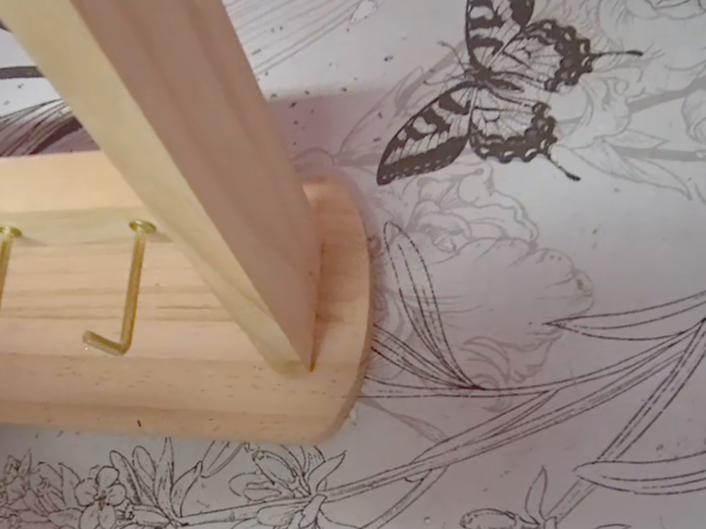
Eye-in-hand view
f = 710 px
Prompt: how far past the spot at (119,39) is the spot at (589,399), depth-wise
Response: 12.0 cm

Prompt: Is the distance from the camera to the spot at (517,134) smaller than the distance from the camera to the spot at (266,180)?
Response: no

Prompt: From the spot at (313,430), how far is the spot at (589,399)?
Response: 8.6 cm

Prompt: Need depth of the spot at (321,60) from the camera.
Response: 29.0 cm

Prompt: What depth would a depth sensor at the camera report for the spot at (313,430)?
Response: 22.9 cm

